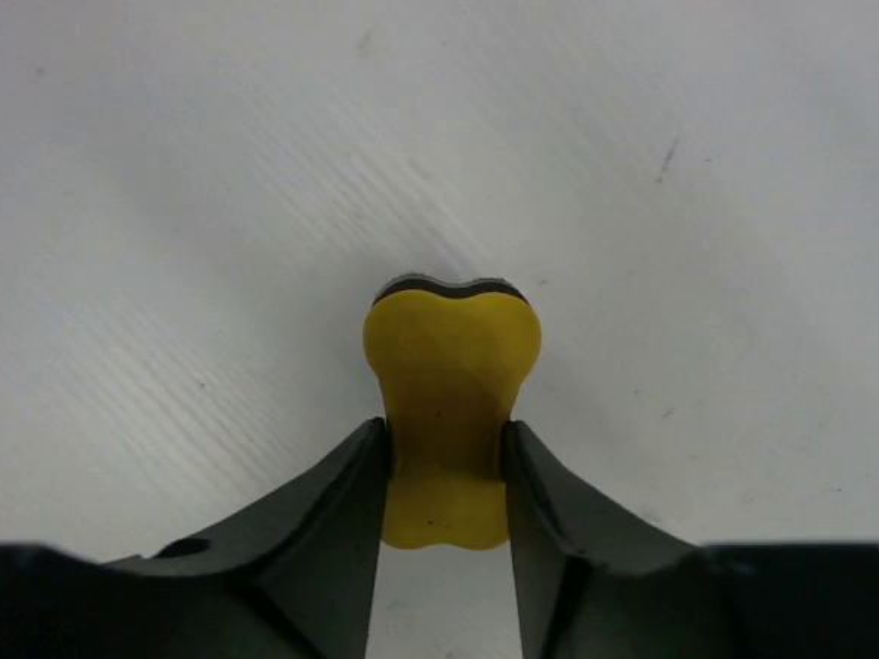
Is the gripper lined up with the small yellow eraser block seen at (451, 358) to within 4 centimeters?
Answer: yes
